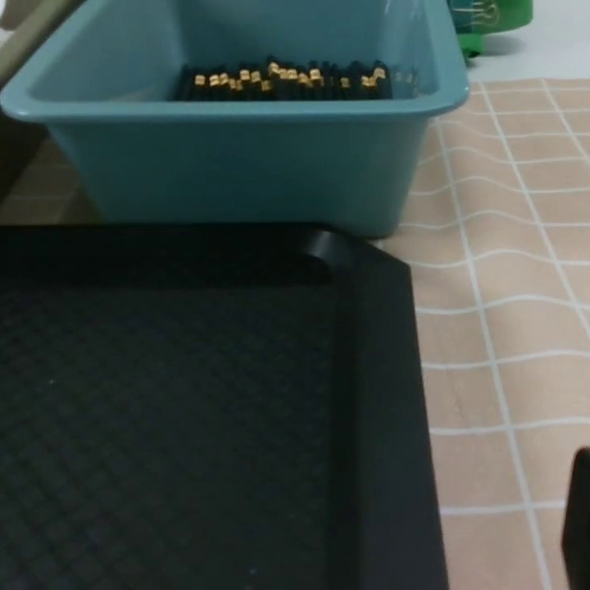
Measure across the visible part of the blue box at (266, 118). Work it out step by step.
True size ≈ 19.7 cm
Opposite edges: (15, 118), (430, 118)
Apparent size = 430 - 15 = 415 px
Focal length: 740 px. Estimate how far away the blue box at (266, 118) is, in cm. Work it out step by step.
Depth = focal length × true size / apparent size = 740 × 19.7 / 415 = 35.1 cm
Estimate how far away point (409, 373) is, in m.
0.299
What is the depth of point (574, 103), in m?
0.568
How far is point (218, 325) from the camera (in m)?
0.364
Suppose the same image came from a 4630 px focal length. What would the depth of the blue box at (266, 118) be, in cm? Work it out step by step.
Depth = focal length × true size / apparent size = 4630 × 19.7 / 415 = 219.8 cm
